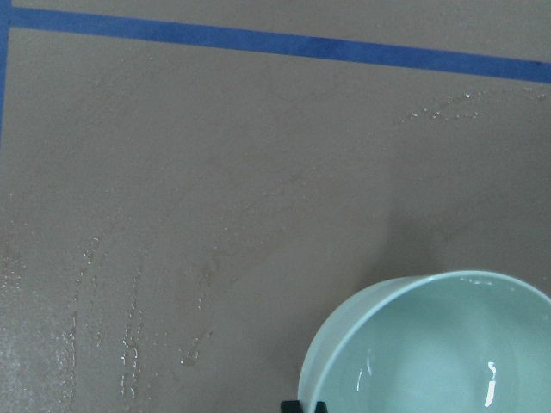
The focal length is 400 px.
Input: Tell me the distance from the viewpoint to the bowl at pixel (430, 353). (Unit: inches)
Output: around 7.6 in
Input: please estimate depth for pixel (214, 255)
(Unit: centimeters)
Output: around 20.1 cm
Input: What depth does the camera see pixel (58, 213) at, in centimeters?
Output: around 19.9 cm
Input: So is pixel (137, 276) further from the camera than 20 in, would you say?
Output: no
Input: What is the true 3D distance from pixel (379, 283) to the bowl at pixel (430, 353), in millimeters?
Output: around 40 mm
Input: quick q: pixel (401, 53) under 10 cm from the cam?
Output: no
